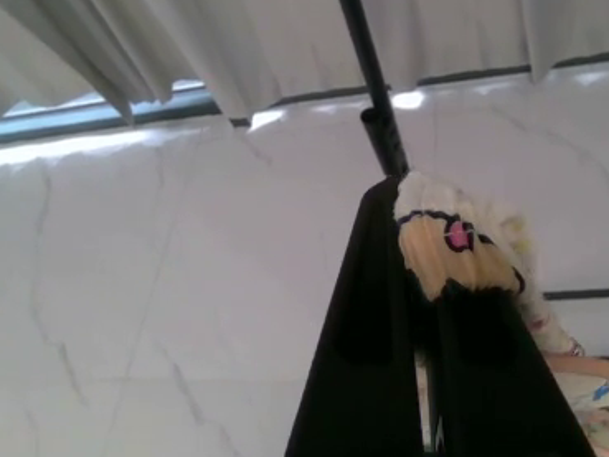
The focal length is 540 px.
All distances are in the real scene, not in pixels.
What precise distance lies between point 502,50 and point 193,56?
89.0 centimetres

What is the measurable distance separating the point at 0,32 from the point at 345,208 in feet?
3.986

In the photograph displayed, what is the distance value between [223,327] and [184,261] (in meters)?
0.260

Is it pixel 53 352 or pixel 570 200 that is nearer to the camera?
pixel 570 200

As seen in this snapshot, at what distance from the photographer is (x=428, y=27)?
1.471 meters

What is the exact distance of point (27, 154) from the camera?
2.042 m

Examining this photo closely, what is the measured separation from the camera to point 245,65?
5.379ft

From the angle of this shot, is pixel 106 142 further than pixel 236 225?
Yes

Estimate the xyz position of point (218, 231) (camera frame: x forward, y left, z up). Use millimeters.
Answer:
(1590, 242, -9)

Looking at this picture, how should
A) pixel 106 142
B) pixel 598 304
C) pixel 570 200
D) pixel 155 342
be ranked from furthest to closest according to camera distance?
pixel 106 142 → pixel 155 342 → pixel 570 200 → pixel 598 304

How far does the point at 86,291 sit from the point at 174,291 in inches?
11.53

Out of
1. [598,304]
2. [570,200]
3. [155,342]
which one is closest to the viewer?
[598,304]

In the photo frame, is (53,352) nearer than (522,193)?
No

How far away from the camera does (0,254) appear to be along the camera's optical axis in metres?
1.833

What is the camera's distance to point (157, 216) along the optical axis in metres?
1.694

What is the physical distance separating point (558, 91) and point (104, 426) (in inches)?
58.92

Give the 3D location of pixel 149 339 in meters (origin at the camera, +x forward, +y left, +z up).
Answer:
(1.487, 0.407, -0.294)

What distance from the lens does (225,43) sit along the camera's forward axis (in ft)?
5.152

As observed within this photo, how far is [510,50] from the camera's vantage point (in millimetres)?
1471

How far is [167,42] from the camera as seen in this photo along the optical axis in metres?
1.619

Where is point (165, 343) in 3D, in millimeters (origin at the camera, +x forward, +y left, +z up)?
(1460, 357, -303)

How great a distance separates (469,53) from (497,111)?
19.6 cm

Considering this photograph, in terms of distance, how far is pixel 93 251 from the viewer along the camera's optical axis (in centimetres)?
171.0
